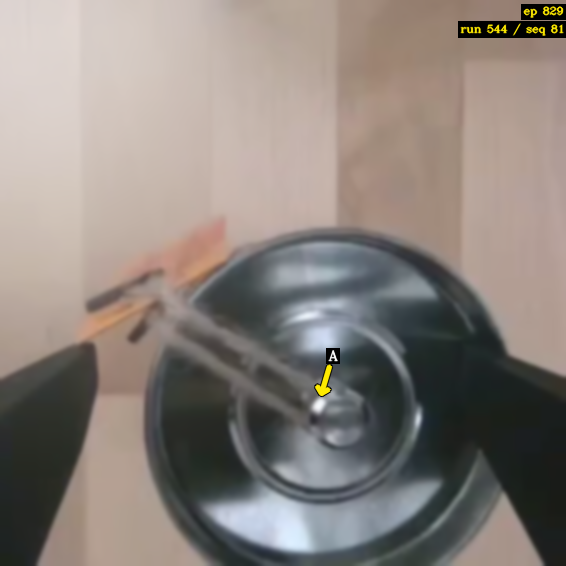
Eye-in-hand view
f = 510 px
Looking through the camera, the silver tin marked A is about 3.9 inches away.
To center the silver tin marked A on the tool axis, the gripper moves 0.2 inches right and 0.0 inches down.
